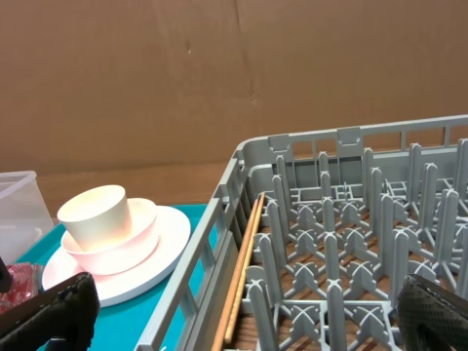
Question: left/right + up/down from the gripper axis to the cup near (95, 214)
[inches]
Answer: left: 7 in / down: 5 in

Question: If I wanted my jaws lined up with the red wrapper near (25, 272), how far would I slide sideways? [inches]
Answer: left: 11 in

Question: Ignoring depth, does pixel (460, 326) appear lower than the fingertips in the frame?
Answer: yes

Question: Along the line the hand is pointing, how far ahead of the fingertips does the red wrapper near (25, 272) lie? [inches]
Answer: 9 in

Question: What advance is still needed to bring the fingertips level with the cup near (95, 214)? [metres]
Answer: 0.23 m

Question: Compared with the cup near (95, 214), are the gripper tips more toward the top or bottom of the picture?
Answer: bottom

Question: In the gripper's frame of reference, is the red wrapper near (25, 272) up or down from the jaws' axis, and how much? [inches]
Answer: down: 8 in

